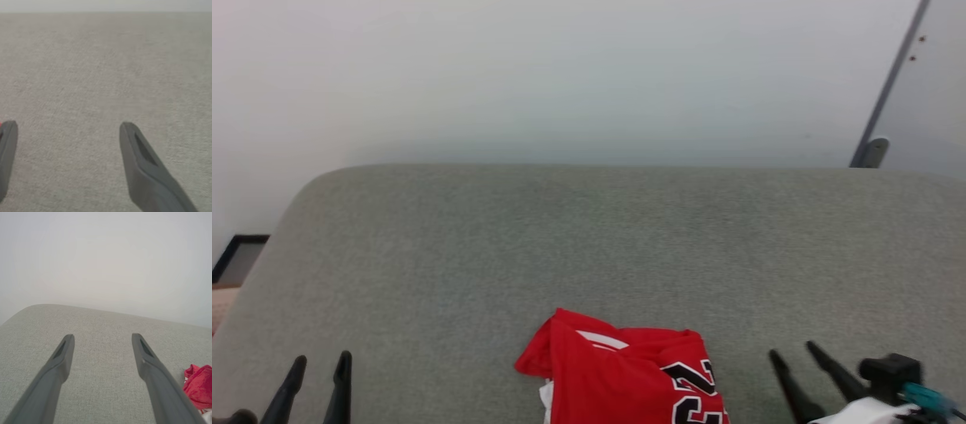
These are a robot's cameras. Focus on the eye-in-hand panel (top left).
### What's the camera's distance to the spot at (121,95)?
26.1 cm

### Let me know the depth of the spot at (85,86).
27.2 cm

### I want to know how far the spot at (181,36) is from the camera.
33.9 cm

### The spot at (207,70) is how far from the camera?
28.5 cm

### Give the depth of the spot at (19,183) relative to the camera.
20.2 cm

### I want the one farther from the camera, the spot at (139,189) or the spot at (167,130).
the spot at (167,130)

